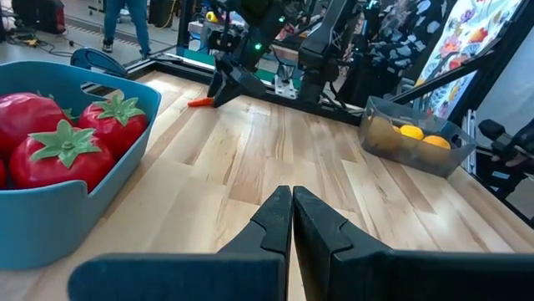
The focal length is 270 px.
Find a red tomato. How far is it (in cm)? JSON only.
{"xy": [119, 122], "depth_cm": 26.6}
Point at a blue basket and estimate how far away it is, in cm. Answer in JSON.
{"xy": [51, 214], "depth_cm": 15.7}
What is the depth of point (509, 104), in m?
2.330
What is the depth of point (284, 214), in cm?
7.7
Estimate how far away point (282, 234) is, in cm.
6.5
